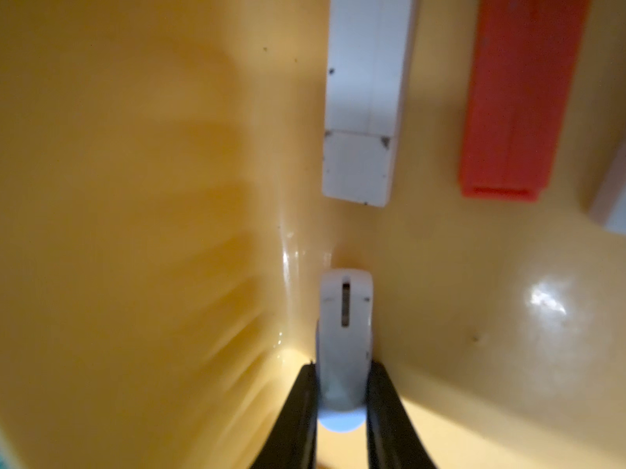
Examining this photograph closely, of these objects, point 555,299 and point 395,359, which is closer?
point 555,299

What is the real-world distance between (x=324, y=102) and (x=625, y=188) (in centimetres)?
6.4

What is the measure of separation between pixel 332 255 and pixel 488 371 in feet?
0.178

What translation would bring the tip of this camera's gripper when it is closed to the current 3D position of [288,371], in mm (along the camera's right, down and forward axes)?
(-16, -1, 5)

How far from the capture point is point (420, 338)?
7.7 cm

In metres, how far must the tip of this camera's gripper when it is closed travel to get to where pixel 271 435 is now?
0.036

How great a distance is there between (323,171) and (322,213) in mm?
13

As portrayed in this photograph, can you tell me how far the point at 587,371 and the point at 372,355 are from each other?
55mm

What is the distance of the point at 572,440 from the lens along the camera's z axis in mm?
69

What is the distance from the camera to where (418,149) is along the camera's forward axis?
2.39 inches

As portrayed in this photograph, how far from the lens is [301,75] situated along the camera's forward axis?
6.5 centimetres

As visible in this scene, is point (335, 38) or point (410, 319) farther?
point (410, 319)

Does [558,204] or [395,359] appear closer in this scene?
[558,204]

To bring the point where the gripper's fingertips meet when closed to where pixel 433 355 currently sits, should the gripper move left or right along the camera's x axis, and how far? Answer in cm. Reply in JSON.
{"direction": "right", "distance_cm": 2.9}

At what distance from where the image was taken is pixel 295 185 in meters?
0.077

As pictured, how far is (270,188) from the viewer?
79 mm

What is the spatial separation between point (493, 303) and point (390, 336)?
30mm

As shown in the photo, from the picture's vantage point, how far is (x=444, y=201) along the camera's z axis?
63 millimetres

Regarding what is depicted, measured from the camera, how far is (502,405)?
0.074 metres

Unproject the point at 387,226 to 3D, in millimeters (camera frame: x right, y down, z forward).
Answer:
(20, -2, 70)

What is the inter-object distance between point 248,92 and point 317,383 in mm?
83

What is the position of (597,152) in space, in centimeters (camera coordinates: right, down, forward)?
(5.6, -1.5, 4.8)

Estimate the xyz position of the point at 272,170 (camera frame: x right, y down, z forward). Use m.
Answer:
(-0.011, -0.018, 0.077)

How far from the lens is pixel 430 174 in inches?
2.43
